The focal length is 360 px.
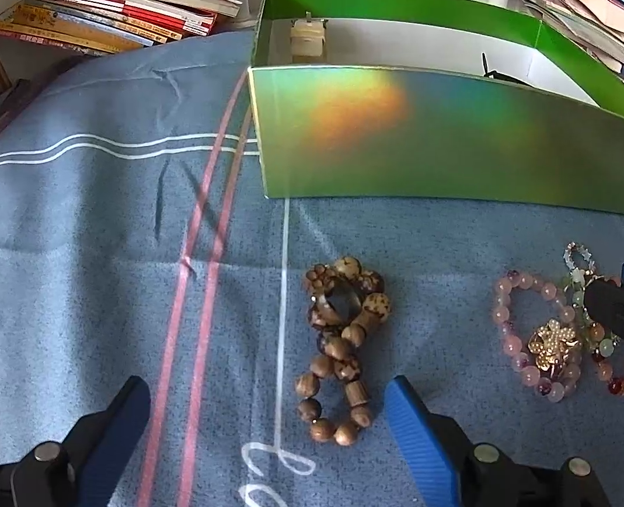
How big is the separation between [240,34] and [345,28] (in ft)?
0.386

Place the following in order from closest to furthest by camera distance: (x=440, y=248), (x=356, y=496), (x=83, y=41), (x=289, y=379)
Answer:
(x=356, y=496)
(x=289, y=379)
(x=440, y=248)
(x=83, y=41)

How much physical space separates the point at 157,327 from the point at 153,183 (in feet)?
0.317

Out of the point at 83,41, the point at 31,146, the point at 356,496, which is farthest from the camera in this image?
the point at 83,41

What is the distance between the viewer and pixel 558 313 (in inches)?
5.62

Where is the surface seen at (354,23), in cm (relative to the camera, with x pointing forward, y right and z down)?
(27.5, 4.5, -20.7)

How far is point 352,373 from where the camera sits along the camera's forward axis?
0.121 meters

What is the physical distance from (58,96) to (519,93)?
0.413 m

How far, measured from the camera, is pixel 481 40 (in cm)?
27.9

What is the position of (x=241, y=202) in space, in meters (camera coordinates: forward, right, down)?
(0.182, -0.036, -0.026)

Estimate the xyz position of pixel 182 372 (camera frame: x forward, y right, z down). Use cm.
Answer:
(12.6, -4.9, 4.6)

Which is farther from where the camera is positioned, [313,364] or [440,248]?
[440,248]

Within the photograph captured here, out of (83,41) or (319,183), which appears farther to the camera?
(83,41)

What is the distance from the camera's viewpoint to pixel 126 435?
82mm

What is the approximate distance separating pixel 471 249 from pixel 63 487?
18.2 cm

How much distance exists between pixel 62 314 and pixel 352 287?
0.134 metres

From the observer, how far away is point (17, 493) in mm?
41

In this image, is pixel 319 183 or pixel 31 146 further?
pixel 31 146

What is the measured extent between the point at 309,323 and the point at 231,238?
58 millimetres

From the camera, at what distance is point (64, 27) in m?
0.292

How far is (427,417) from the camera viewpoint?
0.089 metres

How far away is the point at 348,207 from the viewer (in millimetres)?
180

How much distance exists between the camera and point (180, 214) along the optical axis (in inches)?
7.00
